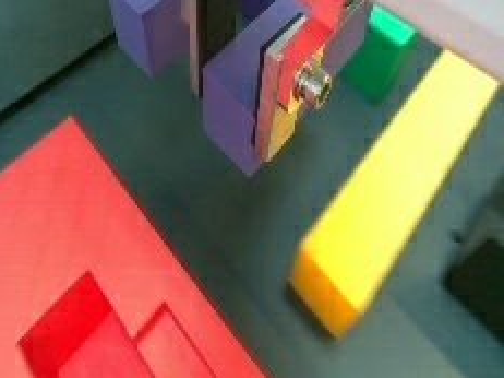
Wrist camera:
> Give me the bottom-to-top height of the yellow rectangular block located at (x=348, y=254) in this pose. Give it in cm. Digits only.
3.7
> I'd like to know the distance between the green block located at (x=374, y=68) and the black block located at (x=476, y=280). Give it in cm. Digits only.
12.8
